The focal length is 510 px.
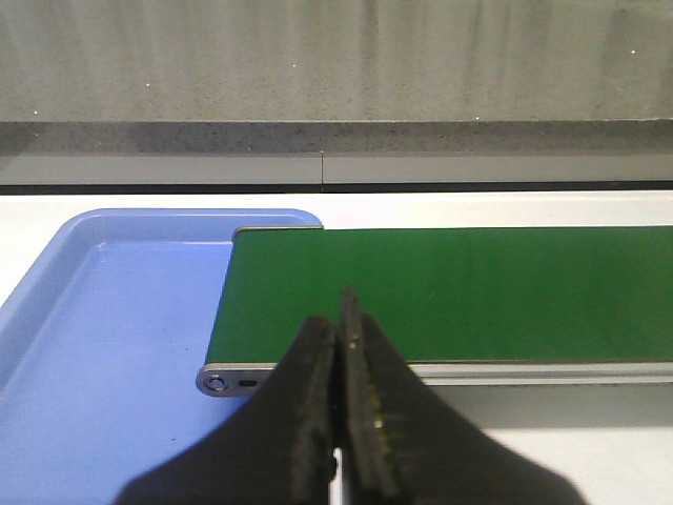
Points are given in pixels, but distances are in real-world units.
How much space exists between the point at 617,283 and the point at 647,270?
0.035 metres

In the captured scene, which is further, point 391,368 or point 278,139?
point 278,139

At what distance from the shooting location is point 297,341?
105 millimetres

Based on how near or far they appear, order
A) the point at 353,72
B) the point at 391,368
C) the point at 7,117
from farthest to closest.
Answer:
the point at 353,72 > the point at 7,117 > the point at 391,368

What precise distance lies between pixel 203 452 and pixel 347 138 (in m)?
0.546

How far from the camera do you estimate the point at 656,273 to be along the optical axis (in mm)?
408

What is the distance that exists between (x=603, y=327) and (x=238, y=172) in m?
0.424

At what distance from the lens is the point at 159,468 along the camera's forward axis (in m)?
0.063

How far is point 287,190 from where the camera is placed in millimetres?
637

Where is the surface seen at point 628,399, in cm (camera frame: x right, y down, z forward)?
(21.6, 12.6, 38.6)

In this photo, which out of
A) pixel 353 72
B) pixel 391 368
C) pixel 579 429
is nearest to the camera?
pixel 391 368

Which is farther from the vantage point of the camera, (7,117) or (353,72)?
(353,72)

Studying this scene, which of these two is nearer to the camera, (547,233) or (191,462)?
(191,462)

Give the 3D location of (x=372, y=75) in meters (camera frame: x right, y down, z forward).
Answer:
(0.048, -0.210, 0.705)

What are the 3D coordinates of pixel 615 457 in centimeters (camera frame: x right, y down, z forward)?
(18.6, 15.2, 34.8)

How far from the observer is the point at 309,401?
0.081 m

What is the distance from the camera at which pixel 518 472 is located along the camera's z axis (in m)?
0.062

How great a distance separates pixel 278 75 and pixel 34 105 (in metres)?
0.300

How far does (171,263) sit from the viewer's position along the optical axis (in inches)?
20.30

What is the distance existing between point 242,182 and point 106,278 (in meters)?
0.199

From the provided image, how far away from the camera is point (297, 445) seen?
69mm

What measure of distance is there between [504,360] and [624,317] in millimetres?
101

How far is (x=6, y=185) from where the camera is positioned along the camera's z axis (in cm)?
62.7
